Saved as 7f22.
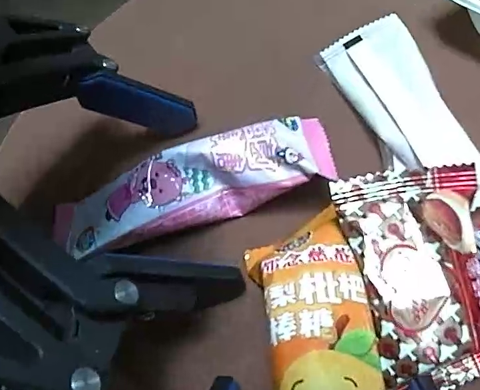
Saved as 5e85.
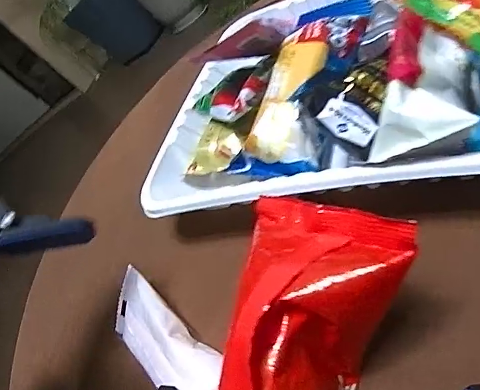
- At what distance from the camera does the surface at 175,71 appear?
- Approximately 18.2 in.
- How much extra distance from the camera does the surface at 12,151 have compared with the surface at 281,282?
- Approximately 142.9 in.
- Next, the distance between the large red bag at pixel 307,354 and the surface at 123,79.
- Approximately 99.9 in.
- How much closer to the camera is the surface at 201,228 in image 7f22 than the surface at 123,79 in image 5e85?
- 88.6 in.
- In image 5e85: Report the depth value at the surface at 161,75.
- Approximately 79.5 in.
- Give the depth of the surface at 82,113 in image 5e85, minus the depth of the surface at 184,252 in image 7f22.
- 96.9 in.
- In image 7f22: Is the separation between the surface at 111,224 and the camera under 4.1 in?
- No.
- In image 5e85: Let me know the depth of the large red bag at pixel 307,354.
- Approximately 5.3 in.
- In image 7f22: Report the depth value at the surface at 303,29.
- Approximately 9.5 in.
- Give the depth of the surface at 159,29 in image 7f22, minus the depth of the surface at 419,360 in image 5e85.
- 5.9 in.
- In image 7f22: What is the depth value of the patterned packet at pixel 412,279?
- Approximately 4.5 in.
